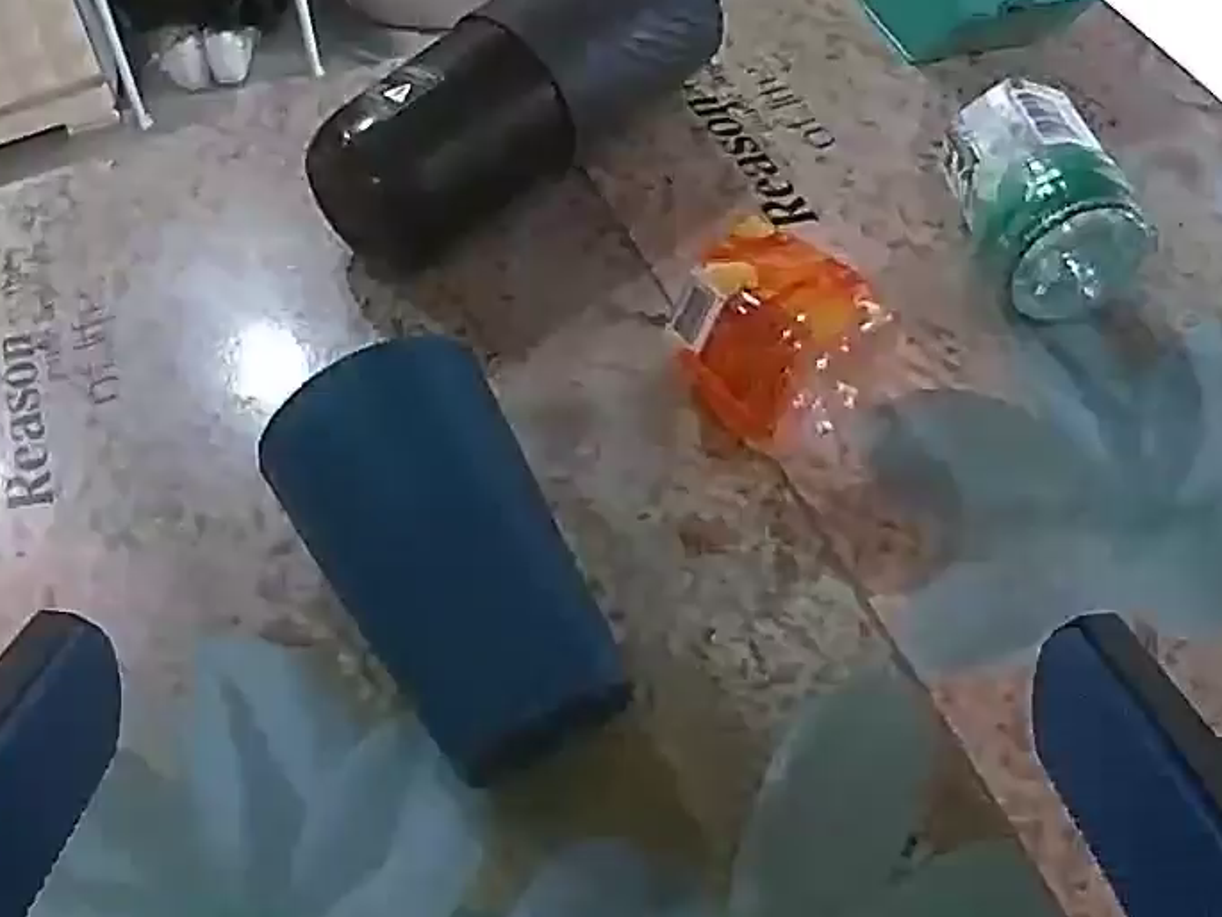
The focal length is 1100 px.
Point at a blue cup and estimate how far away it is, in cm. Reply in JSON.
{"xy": [393, 464], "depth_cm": 29.0}
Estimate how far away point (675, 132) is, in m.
0.479
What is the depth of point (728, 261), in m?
0.346
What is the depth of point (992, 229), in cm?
38.8
